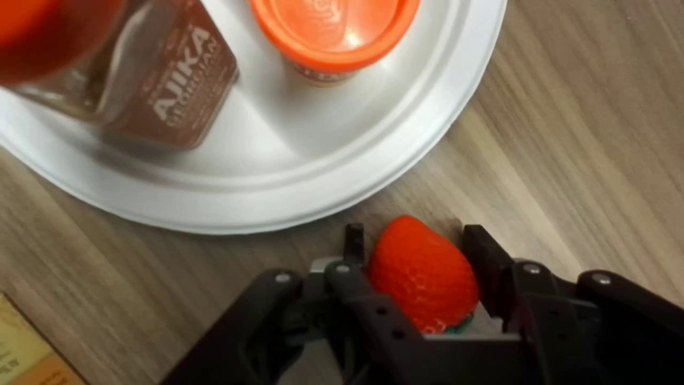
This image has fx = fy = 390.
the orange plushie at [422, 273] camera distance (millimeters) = 136
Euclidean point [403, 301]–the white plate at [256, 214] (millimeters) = 63
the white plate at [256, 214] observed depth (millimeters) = 149
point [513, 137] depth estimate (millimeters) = 175
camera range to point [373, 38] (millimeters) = 114
